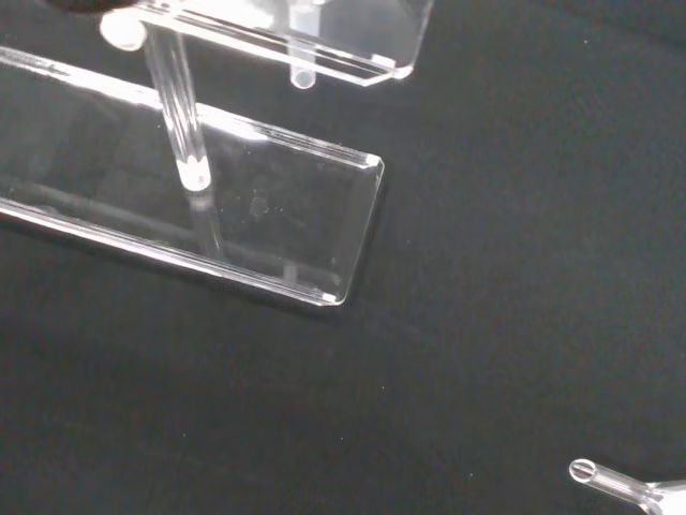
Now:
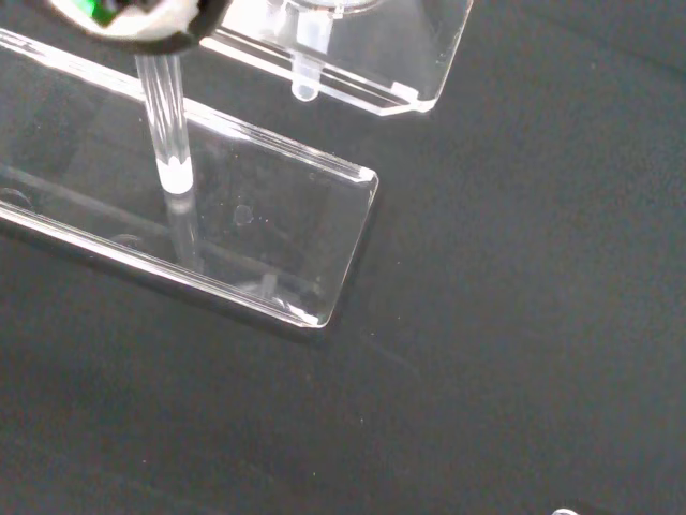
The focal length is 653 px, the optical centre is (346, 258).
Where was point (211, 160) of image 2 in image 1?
[226, 158]
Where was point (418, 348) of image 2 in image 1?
[431, 319]
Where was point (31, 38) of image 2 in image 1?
[54, 60]
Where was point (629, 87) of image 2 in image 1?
[623, 59]
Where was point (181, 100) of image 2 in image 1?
[194, 101]
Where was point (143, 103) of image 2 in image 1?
[160, 111]
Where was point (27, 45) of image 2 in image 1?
[51, 67]
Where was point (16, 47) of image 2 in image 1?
[42, 70]
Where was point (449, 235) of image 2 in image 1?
[455, 212]
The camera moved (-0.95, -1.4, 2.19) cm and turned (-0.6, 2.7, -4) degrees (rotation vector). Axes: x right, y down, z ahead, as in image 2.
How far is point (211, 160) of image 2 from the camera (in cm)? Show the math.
Match in image 1: (226, 158)
Lens distortion: small
Corrected for the turn = (226, 158) rotated by (0.6, -2.7, 4) degrees = (201, 141)
Parallax in y = 141 - 160 = -19 px
Pixels from centre = 141 - 258 = -117 px
Depth = (focal length · move down - pixels from centre · move ahead) / parallax = (653 · (-1.4) - (-117) · 2.19) / (-19) = (-914.2 - (-256.23)) / (-19) = -657.97 / (-19) = 34.6 cm
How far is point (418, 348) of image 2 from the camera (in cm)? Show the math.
Match in image 1: (431, 319)
Lens distortion: small
Corrected for the turn = (431, 319) rotated by (0.6, -2.7, 4) degrees = (396, 317)
Parallax in y = 317 - 348 = -31 px
Pixels from centre = 317 - 258 = 59 px
Depth = (focal length · move down - pixels from centre · move ahead) / parallax = (653 · (-1.4) - 59 · 2.19) / (-31) = (-914.2 - 129.21) / (-31) = -1043.41 / (-31) = 33.7 cm
